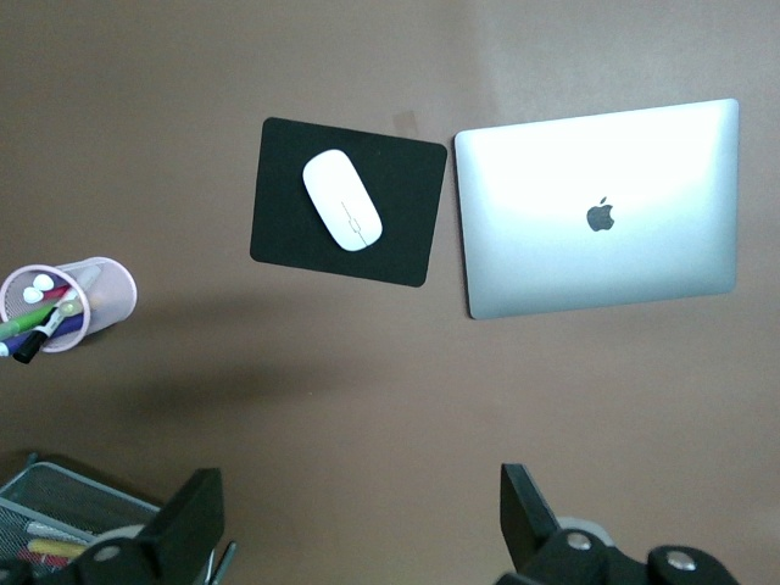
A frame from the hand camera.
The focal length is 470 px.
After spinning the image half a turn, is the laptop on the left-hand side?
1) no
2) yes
2) yes
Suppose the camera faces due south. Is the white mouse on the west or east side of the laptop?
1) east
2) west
1) east
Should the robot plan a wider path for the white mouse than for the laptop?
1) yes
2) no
2) no
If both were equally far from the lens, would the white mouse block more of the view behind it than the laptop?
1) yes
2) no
2) no
